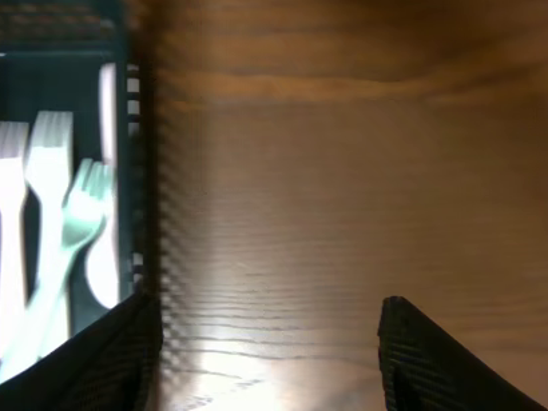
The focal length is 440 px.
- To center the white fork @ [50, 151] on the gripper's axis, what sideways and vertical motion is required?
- Left by 0.136 m; down by 0.031 m
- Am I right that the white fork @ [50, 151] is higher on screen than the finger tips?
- Yes
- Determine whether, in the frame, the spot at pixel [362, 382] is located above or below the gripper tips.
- Below
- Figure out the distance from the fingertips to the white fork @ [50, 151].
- Approximately 0.225 m
